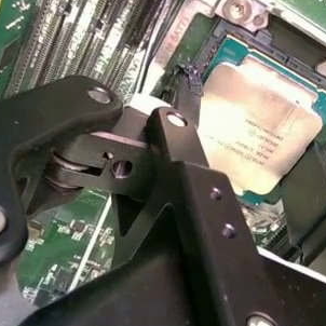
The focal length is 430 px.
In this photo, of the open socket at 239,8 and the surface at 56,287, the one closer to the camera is the open socket at 239,8.
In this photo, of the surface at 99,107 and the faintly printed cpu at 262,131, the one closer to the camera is the surface at 99,107.
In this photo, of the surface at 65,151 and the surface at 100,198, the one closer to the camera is the surface at 65,151.
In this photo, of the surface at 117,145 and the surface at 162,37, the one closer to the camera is the surface at 117,145.
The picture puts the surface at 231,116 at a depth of 14.2 cm.
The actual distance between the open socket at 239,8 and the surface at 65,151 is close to 6.8 cm.
